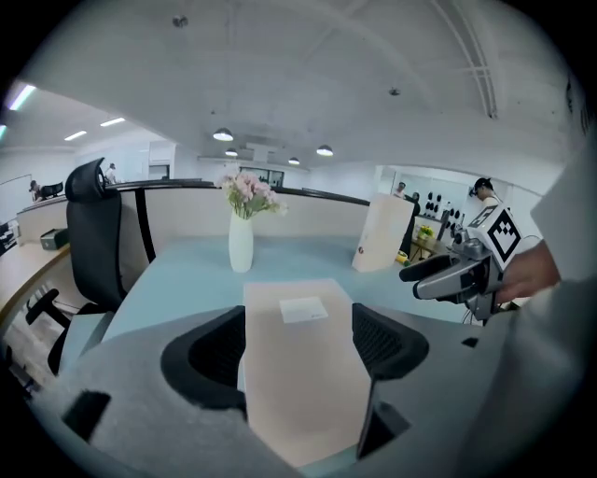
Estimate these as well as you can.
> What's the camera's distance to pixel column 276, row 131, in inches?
191.6
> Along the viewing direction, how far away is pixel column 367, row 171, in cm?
431.1
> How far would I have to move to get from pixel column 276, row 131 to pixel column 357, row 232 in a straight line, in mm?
5867
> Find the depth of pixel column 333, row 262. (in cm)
57.8
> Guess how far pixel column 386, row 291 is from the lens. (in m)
0.426
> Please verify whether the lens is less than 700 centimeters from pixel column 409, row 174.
yes
